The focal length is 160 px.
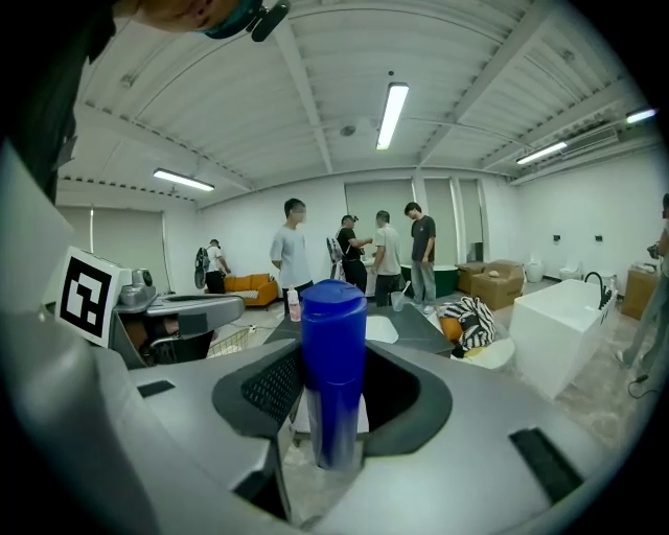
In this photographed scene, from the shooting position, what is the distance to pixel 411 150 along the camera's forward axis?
2.524m

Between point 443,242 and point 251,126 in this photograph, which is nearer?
point 251,126

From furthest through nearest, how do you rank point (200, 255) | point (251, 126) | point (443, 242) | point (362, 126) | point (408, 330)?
point (443, 242)
point (200, 255)
point (362, 126)
point (251, 126)
point (408, 330)

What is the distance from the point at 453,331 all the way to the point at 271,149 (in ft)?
11.484

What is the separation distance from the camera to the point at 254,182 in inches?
127.65

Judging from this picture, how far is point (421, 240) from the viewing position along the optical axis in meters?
2.117

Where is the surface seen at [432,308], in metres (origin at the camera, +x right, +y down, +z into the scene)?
(1.553, 0.700, 2.246)

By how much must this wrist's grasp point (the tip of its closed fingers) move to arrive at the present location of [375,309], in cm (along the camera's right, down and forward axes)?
(26.1, 22.7, 84.2)

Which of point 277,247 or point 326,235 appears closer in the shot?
point 277,247

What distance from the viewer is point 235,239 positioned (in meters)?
3.585

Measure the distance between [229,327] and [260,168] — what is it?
308.5cm

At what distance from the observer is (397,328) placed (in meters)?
0.699

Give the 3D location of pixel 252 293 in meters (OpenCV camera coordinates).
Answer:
(-1.729, 0.589, 3.067)

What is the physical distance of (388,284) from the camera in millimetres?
2021

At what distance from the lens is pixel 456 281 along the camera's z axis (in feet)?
8.457

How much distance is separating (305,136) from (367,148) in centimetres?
116.8

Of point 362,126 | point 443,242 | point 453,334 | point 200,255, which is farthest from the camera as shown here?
point 443,242

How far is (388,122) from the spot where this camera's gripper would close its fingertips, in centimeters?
225.7

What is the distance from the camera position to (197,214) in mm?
3520

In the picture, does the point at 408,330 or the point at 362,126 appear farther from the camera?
the point at 362,126

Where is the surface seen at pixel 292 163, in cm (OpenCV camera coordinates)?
(-85.5, -203.2, 278.5)

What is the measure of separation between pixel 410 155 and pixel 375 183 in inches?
37.24

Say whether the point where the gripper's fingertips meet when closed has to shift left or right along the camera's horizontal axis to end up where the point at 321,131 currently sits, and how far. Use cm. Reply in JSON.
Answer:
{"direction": "left", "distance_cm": 17.2}

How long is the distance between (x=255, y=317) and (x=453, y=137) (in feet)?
15.788

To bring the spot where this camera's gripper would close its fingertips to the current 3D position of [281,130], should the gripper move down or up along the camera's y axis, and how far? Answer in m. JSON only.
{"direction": "up", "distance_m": 1.980}

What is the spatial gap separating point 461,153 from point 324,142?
2802 millimetres

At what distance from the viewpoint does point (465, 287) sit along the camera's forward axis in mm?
2389
